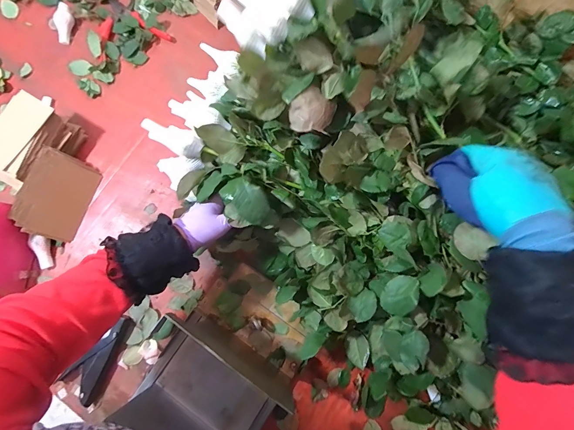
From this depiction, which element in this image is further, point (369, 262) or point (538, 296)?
point (369, 262)

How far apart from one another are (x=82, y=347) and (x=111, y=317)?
43 millimetres

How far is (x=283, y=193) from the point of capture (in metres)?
0.433

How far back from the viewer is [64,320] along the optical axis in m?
0.347

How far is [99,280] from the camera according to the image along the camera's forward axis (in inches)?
14.59

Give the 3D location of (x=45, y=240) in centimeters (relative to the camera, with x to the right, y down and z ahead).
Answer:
(-44.9, 4.7, 58.7)

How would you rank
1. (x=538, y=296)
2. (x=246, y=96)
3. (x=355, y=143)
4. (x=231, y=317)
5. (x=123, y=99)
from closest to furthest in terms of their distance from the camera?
(x=538, y=296)
(x=355, y=143)
(x=246, y=96)
(x=231, y=317)
(x=123, y=99)

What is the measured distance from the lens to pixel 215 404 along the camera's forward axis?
0.540 meters

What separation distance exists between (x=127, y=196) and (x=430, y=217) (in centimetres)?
55.3

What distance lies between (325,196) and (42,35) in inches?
29.08

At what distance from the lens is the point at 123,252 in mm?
389

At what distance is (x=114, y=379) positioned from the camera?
558mm

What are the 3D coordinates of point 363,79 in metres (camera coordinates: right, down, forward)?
(0.089, -0.157, 0.365)

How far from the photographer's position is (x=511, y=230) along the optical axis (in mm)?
271

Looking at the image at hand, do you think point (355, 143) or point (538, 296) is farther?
point (355, 143)

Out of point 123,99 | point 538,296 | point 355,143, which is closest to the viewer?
point 538,296

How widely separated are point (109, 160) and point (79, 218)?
0.131 meters

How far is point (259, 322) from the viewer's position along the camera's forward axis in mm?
537

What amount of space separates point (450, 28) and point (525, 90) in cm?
14.5

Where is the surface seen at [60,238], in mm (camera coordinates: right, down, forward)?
(-430, 44, 598)

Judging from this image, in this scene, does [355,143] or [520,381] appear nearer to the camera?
[520,381]

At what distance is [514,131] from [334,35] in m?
0.317

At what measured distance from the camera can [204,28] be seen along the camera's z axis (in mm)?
700
